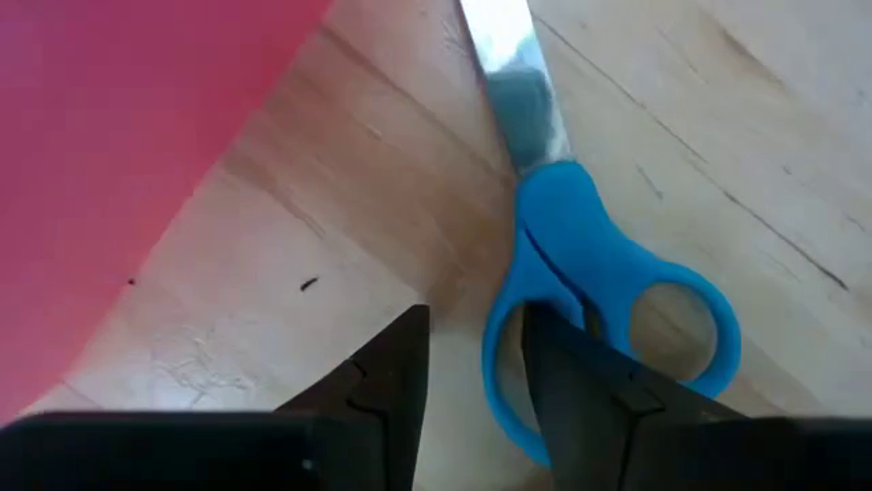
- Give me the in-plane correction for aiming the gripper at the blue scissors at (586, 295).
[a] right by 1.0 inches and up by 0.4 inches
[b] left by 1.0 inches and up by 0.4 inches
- [a] right by 1.0 inches and up by 0.4 inches
